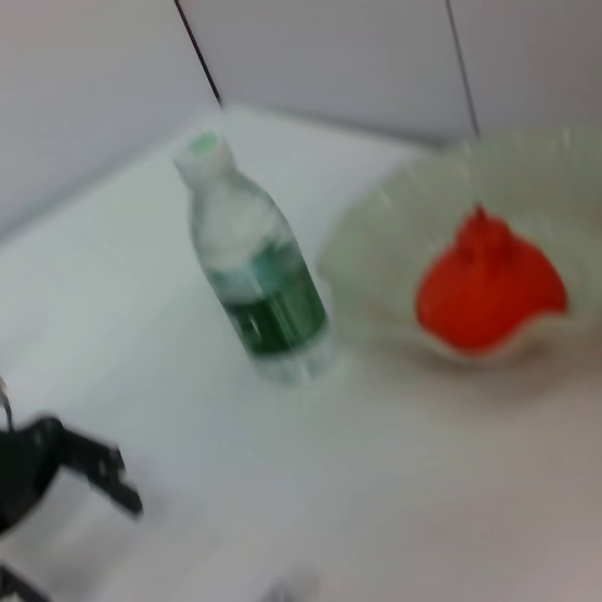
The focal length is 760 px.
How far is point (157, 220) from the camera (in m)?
0.770
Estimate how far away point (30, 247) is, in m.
0.839
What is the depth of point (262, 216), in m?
0.436
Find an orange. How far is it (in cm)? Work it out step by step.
Pixel: (489, 286)
Edge pixels: (454, 348), (532, 245)
Apparent size = √((532 − 454)² + (348 − 245)²) = 129 px
Actual size ≈ 7.7 cm
Distance = focal length × actual size ÷ apparent size = 760 × 7.7 ÷ 129 = 45.4 cm
